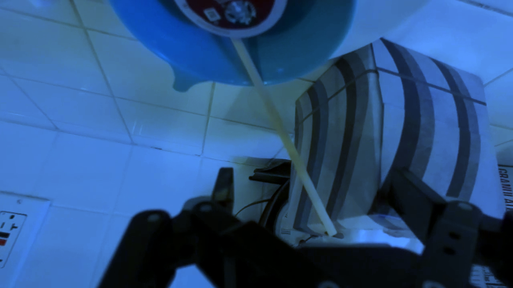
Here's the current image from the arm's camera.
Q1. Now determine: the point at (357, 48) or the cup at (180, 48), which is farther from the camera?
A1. the point at (357, 48)

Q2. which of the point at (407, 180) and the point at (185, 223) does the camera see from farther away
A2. the point at (407, 180)

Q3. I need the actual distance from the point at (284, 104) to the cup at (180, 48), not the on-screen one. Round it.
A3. about 17 cm

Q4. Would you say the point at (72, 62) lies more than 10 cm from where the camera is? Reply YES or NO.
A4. YES

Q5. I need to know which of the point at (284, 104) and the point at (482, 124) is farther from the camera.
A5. the point at (284, 104)

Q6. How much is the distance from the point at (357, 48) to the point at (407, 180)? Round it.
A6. about 10 cm

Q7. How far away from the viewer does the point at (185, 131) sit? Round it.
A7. about 40 cm

